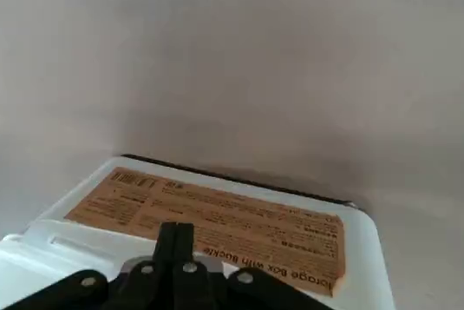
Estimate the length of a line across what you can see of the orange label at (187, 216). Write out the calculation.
Physical size ≈ 15.3 cm
Edge pixels: (93, 190), (344, 259)
Apparent size = √((344 − 93)² + (259 − 190)²) = 260 px
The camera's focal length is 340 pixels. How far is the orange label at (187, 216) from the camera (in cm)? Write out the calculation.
Distance from the camera = focal length × physical size / apparent size = 340 × 15.3 / 260 = 20.0 cm
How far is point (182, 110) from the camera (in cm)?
23.5
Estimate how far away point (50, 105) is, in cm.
27.6
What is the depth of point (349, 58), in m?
0.184
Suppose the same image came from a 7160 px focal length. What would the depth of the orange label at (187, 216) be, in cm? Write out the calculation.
Distance from the camera = focal length × physical size / apparent size = 7160 × 15.3 / 260 = 421.3 cm
